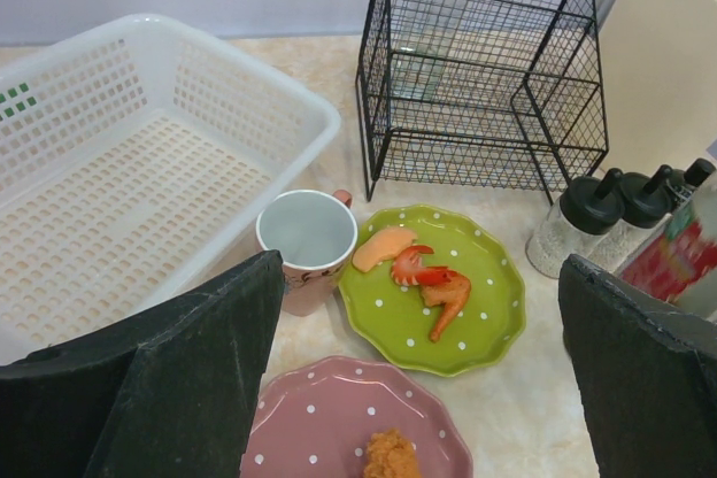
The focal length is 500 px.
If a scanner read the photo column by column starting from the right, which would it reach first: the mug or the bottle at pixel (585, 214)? The bottle.
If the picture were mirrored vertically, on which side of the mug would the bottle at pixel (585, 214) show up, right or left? Right.
